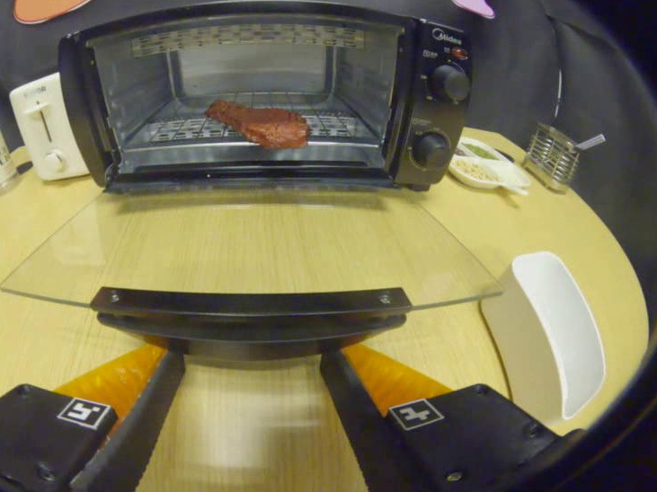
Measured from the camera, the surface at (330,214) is 9 inches away.
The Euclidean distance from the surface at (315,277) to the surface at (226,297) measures 3 inches.
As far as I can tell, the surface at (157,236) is 8 inches from the camera.
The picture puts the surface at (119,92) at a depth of 7 inches.
